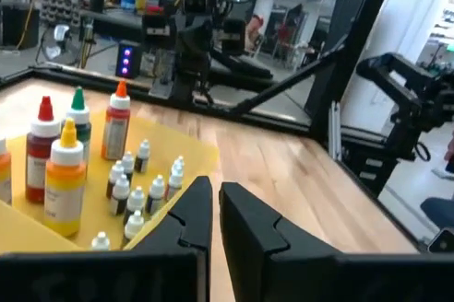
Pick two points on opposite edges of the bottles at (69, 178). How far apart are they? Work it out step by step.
Actual span ≈ 3.6 cm
Edges: (45, 177), (84, 179)
Span in pixels = sqrt((84 - 45)^2 + (179 - 177)^2) = 39 px
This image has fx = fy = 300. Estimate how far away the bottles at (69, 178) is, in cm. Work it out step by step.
Depth = focal length * actual span / span in pixels = 300 * 3.6 / 39 = 27.7 cm
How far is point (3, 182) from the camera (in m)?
0.281
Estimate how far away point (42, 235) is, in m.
0.230
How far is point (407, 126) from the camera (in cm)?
75.3
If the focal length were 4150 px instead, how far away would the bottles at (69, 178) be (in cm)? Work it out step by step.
Depth = focal length * actual span / span in pixels = 4150 * 3.6 / 39 = 383.1 cm
